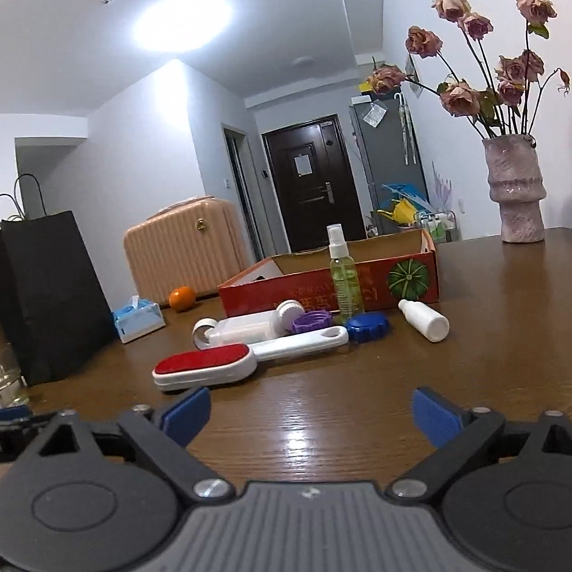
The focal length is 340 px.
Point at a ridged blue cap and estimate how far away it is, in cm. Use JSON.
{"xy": [368, 326], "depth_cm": 38.0}
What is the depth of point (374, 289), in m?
0.454
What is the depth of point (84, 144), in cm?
287.1
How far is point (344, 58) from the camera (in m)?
3.452
